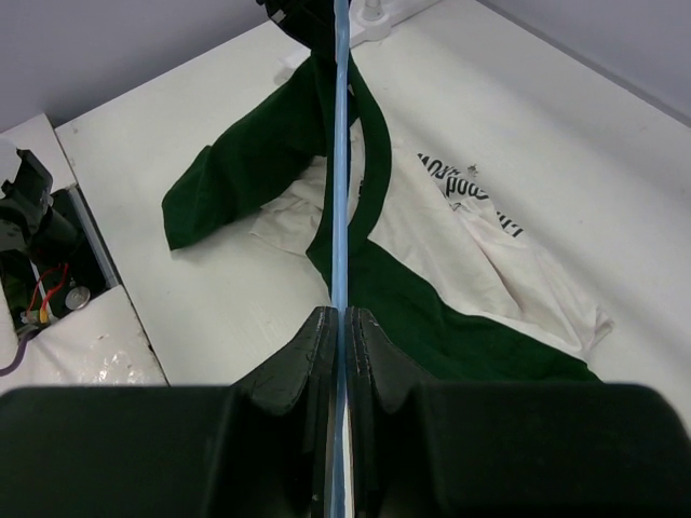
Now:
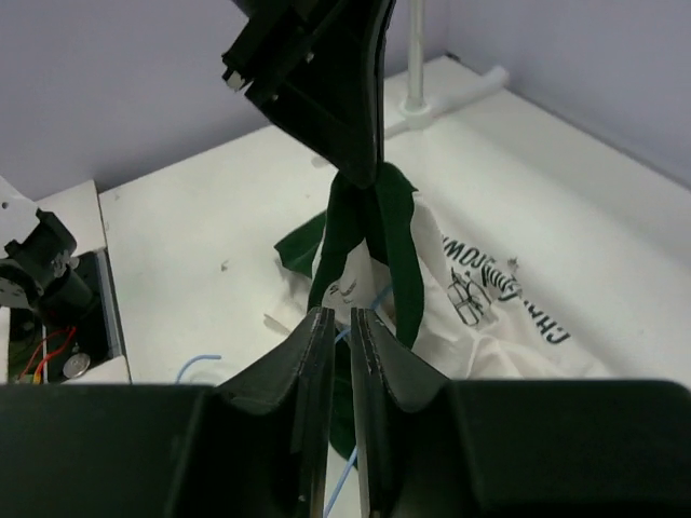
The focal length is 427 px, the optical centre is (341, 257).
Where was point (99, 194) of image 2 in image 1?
[56, 129]
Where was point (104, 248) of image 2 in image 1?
[75, 185]
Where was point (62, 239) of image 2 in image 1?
[43, 176]
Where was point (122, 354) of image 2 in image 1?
[119, 284]
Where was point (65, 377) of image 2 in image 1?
[68, 309]
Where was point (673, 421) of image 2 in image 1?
on the gripper
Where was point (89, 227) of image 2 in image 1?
[54, 164]
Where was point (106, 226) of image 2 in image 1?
[71, 161]
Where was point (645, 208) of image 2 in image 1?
[588, 110]
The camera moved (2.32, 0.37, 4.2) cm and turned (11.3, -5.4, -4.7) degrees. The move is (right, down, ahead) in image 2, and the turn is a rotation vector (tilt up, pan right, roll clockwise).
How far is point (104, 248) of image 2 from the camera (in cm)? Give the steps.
Same point in image 1: (75, 185)
Lens distortion: small
With the camera's turn undone = (75, 185) rotated by (-11.3, 5.4, 4.7) degrees = (135, 253)
Disparity in x = 135 - 104 = 31 px
Pixels from centre = 135 - 341 = -206 px
Depth = (focal length * move right - pixels from centre * move ahead) / disparity = (427 * 2.32 - (-206) * 4.2) / 31 = (990.64 - (-865.2)) / 31 = 1855.84 / 31 = 59.9 cm
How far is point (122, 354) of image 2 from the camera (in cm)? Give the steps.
Same point in image 1: (119, 284)
Lens distortion: small
With the camera's turn undone = (119, 284) rotated by (-11.3, 5.4, 4.7) degrees = (158, 351)
Disparity in x = 158 - 122 = 36 px
Pixels from centre = 158 - 341 = -183 px
Depth = (focal length * move right - pixels from centre * move ahead) / disparity = (427 * 2.32 - (-183) * 4.2) / 36 = (990.64 - (-768.6)) / 36 = 1759.24 / 36 = 48.9 cm
